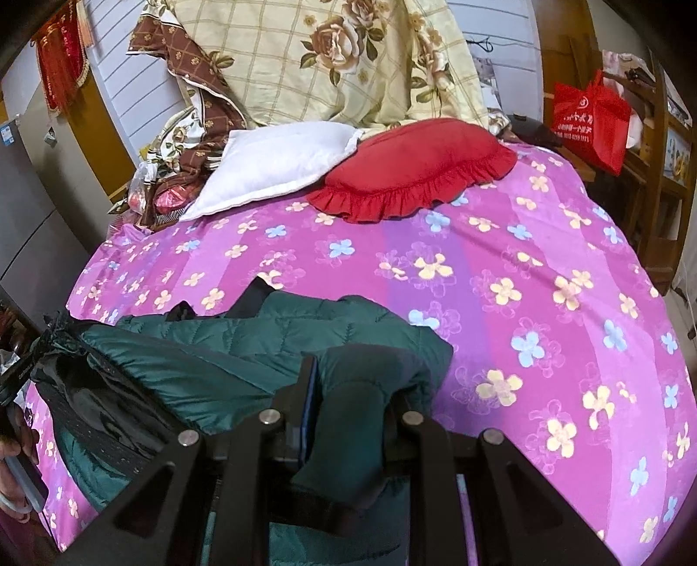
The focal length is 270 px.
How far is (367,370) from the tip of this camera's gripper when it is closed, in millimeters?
31

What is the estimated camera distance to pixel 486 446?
0.060 meters

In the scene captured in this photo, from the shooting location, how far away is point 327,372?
0.106 m

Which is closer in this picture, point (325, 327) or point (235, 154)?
point (325, 327)

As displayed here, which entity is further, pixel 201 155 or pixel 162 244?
pixel 201 155

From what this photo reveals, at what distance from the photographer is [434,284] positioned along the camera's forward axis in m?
0.293

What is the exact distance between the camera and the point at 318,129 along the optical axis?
1.835 ft

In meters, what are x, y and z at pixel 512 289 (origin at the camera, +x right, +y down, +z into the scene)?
(0.202, -0.010, 0.258)

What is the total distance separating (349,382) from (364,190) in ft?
1.184

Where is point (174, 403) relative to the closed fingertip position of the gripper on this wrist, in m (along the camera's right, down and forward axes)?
(-0.109, 0.034, 0.014)

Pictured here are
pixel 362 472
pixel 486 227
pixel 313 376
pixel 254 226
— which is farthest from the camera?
pixel 254 226

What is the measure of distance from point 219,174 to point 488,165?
23.29 inches

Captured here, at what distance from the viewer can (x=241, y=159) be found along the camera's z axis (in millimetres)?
542

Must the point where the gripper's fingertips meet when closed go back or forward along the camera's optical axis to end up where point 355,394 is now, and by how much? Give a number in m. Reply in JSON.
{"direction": "back", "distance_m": 0.041}

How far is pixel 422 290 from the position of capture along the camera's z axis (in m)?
0.291

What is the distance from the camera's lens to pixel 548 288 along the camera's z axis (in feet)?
0.788

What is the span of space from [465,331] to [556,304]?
125mm

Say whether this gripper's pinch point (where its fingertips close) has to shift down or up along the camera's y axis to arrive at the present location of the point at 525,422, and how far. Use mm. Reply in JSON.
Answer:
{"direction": "down", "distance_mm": 72}

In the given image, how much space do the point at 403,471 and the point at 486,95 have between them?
0.995 metres

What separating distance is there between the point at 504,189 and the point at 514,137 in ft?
1.159

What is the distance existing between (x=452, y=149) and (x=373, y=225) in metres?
0.223

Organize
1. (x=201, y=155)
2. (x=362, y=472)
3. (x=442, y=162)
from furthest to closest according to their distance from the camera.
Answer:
(x=201, y=155), (x=442, y=162), (x=362, y=472)

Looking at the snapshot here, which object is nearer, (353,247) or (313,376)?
(313,376)

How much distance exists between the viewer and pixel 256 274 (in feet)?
1.252

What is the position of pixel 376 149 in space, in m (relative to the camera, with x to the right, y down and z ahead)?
(0.070, -0.257, 0.410)

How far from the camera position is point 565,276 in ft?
0.774

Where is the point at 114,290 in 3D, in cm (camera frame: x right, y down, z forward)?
(-56.2, -1.8, 50.4)
